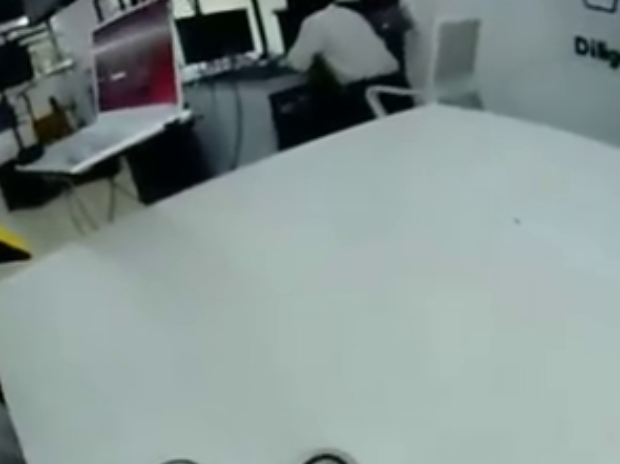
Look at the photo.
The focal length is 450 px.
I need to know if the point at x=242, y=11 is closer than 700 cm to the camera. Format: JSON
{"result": true}
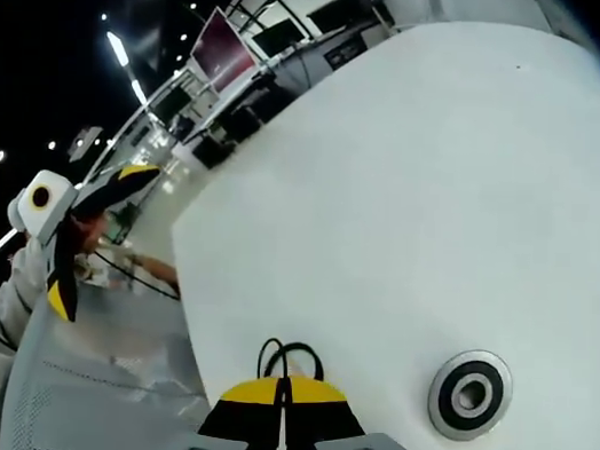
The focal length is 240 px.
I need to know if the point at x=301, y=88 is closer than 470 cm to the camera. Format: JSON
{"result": true}
